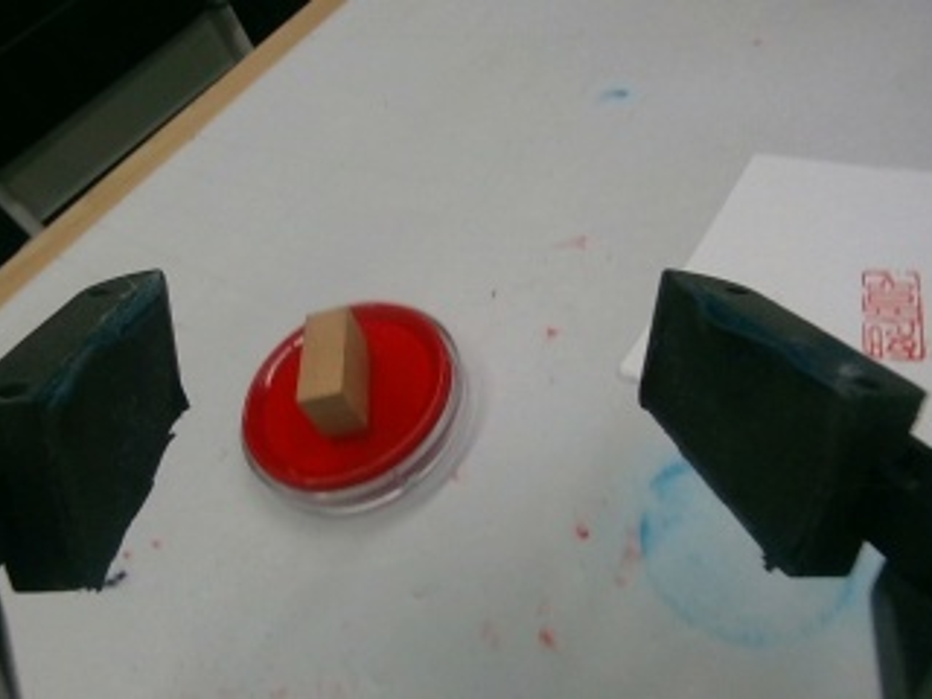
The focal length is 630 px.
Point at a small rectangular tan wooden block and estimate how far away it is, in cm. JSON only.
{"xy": [333, 374], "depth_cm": 18.6}
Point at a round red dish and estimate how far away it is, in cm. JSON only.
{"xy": [353, 467], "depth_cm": 19.1}
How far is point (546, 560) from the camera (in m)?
0.168
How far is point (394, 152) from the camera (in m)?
0.320
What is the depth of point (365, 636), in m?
0.173
